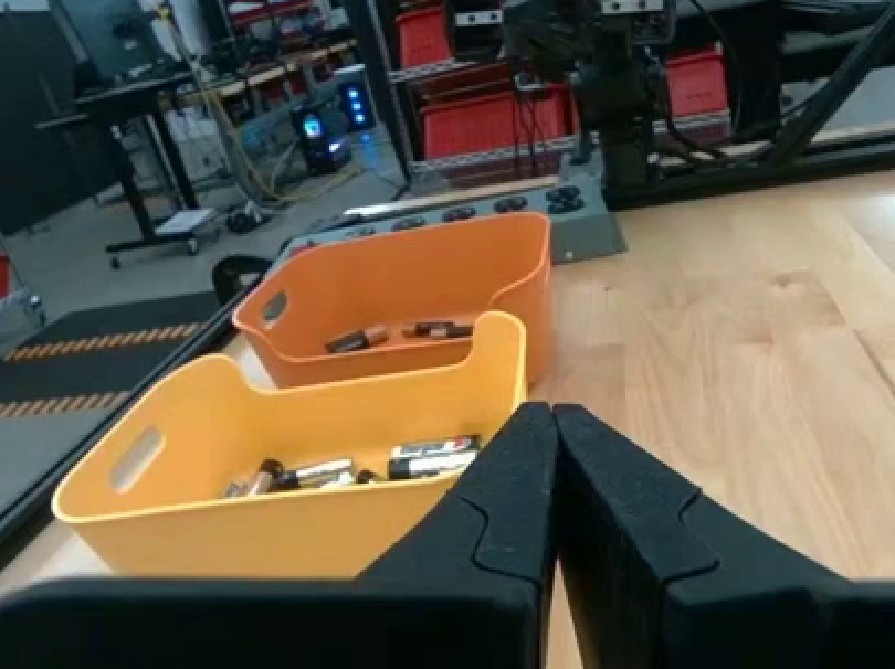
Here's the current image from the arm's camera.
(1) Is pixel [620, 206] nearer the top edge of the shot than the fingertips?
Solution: Yes.
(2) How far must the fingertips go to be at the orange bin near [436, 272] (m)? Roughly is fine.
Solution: Close to 0.45 meters.
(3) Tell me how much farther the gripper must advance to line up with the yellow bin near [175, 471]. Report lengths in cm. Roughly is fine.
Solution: It's 23 centimeters.
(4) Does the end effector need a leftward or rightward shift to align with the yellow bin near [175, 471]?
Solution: Should be left.
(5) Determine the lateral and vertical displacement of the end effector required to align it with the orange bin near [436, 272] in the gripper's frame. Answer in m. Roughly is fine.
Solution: It's 0.06 meters left and 0.11 meters down.
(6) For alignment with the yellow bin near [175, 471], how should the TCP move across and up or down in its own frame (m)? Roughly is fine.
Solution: Go 0.18 meters left and 0.15 meters down.
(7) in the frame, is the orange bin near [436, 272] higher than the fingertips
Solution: Yes.
